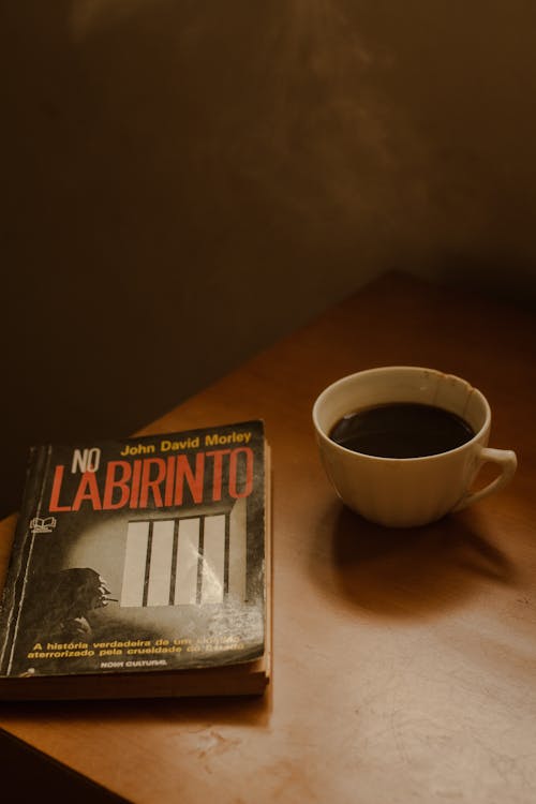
How far back from the lens is the white ceramic mug at column 407, row 475? [centimeters] 68.8
At what distance from the camera does the mug rim at column 387, row 370 appear? [centimeters] 75.9
The spot at pixel column 213, row 610 and the spot at pixel column 420, row 120: which of them is farther from the lens? spot at pixel column 420, row 120
Give me the range from the camera to the spot at pixel column 249, row 559. [centimeters] 69.6
